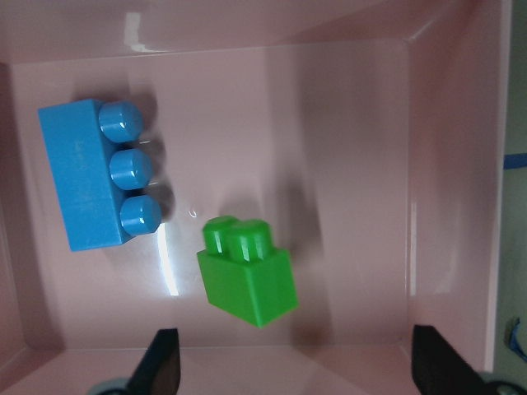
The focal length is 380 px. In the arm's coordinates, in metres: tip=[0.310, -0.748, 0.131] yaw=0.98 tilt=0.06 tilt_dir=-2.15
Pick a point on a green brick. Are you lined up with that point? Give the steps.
Green brick: pixel (247, 271)
Spot straight below the gripper: (293, 285)
Gap right in the image ≈ -0.026 m
Gap up in the image ≈ 0.013 m
Image right, in the arm's axes = (cos(yaw), sin(yaw)) = (cos(0.98), sin(0.98)) = (0.557, 0.830)
Image up, in the arm's axes = (-sin(yaw), cos(yaw)) = (-0.830, 0.557)
Move = gap right × image right + gap up × image up = -0.026 × (0.557, 0.830) + 0.013 × (-0.830, 0.557) = (-0.025, -0.014) m
Target = tip + move = (0.310, -0.748) + (-0.025, -0.014) = (0.285, -0.762) m
Length of the move = √((-0.025)² + (-0.014)²) = 0.029 m
Lined up (within 0.02 m)? 0.029 ≥ 0.02, so no
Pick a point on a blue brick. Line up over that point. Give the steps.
Blue brick: pixel (90, 186)
Spot straight below the gripper: (293, 285)
Gap right in the image ≈ -0.130 m
Gap up in the image ≈ 0.060 m
Image right, in the arm's axes = (cos(yaw), sin(yaw)) = (cos(0.98), sin(0.98)) = (0.557, 0.830)
Image up, in the arm's axes = (-sin(yaw), cos(yaw)) = (-0.830, 0.557)
Move = gap right × image right + gap up × image up = -0.130 × (0.557, 0.830) + 0.060 × (-0.830, 0.557) = (-0.122, -0.074) m
Target = tip + move = (0.310, -0.748) + (-0.122, -0.074) = (0.188, -0.822) m
Length of the move = √((-0.122)² + (-0.074)²) = 0.143 m
Lined up to begin with (within 0.02 m)? 0.143 ≥ 0.02, so no
